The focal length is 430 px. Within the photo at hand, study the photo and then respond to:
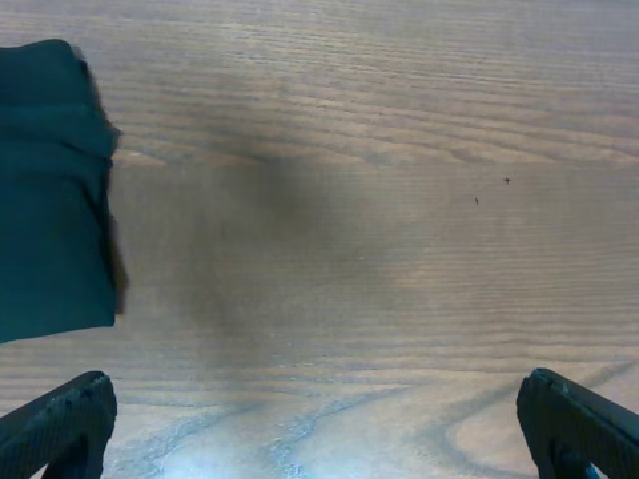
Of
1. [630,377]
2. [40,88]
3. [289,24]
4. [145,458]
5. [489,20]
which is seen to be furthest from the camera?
[489,20]

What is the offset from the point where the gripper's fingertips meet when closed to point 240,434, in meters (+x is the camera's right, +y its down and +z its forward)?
(-0.052, 0.097, 0.193)

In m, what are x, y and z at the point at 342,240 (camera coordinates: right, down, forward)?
(0.018, 0.001, 0.341)

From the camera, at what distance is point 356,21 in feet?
1.340

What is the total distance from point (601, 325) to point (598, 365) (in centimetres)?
3.3

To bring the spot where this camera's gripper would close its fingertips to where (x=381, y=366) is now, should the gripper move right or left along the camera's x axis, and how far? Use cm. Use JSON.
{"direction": "right", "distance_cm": 4.6}

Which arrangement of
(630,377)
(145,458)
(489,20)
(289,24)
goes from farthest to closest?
(489,20) > (289,24) > (630,377) > (145,458)

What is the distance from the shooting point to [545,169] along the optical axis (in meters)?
0.391

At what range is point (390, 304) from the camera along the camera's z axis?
13.04 inches

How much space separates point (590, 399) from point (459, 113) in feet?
1.170

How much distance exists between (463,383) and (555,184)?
0.660 ft

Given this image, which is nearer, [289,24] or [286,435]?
[286,435]

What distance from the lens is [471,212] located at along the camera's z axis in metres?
0.366

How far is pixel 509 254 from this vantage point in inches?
14.15

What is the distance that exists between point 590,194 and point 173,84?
1.246ft

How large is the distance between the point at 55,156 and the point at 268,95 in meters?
0.170

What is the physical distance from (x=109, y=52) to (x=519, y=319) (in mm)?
402

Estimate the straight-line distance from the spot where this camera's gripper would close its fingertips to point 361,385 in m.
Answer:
0.228

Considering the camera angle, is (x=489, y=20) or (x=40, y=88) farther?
(x=489, y=20)

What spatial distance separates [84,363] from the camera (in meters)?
0.286

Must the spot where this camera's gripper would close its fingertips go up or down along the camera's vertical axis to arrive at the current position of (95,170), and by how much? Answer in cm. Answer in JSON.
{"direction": "up", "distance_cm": 8.3}

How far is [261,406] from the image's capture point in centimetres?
29.5

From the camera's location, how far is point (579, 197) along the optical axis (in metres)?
0.388

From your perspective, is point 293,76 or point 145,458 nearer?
point 145,458

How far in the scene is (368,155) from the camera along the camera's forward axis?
367 mm

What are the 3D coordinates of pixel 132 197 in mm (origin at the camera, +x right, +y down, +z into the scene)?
(-141, -32, 325)

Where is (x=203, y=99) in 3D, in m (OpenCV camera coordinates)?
(-0.097, -0.117, 0.359)
